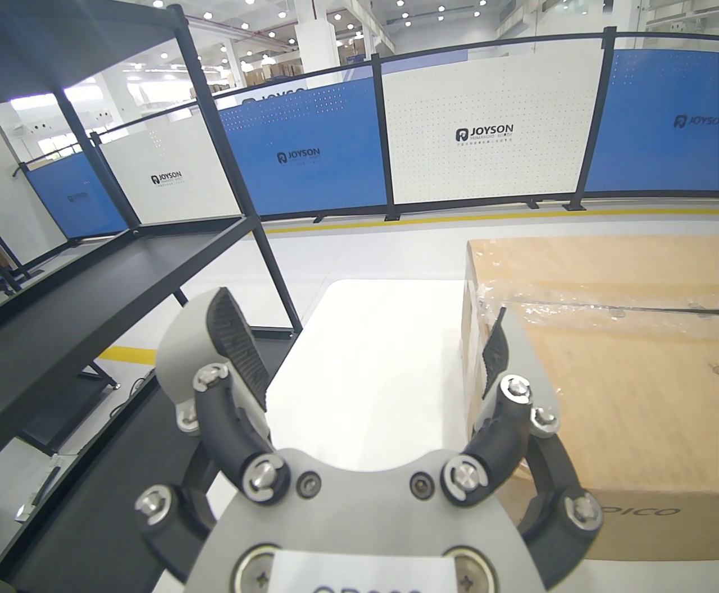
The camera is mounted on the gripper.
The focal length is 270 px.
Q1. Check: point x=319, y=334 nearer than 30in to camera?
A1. Yes

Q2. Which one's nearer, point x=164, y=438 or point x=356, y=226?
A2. point x=164, y=438

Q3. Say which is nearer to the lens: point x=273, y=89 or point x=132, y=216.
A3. point x=132, y=216

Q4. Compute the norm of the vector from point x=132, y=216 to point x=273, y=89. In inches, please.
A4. 74.0

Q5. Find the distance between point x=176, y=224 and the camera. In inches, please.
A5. 23.4

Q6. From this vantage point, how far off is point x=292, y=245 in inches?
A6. 85.5

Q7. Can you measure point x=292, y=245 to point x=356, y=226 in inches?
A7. 22.3

